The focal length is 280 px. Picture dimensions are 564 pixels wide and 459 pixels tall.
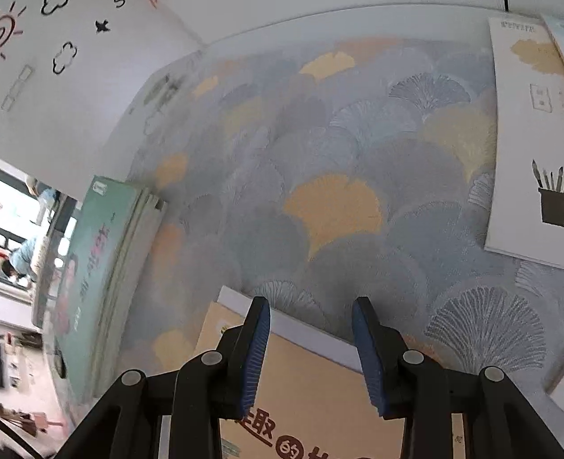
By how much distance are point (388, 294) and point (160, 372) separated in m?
0.169

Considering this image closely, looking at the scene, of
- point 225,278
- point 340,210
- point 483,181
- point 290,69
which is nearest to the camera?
point 483,181

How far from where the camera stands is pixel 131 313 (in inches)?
8.45

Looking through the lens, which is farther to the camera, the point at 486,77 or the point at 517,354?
the point at 486,77

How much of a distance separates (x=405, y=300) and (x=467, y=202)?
54 millimetres

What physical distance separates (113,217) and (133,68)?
1420 millimetres

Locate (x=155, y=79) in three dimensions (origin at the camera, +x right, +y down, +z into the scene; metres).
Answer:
(-0.307, -0.353, 0.534)

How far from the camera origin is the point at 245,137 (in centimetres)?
21.2

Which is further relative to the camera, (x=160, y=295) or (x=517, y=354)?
(x=160, y=295)

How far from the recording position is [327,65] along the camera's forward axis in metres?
0.203

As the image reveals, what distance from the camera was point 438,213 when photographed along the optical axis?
11.2cm

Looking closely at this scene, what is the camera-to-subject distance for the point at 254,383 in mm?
81

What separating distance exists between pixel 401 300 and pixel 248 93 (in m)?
0.232

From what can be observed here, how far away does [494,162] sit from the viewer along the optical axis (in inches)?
4.06

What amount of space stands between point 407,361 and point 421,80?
16.8 cm

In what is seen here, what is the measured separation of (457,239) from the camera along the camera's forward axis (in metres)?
0.103

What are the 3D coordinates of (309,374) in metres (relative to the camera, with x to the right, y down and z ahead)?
(0.011, 0.064, 0.110)

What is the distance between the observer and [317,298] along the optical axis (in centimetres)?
12.9

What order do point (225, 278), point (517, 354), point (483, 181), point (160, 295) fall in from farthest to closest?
point (160, 295), point (225, 278), point (483, 181), point (517, 354)

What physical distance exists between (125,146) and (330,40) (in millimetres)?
396

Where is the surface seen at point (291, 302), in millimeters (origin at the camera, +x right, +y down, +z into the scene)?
(4, 37, 135)

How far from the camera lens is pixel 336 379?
10.2cm

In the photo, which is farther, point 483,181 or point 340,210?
point 340,210
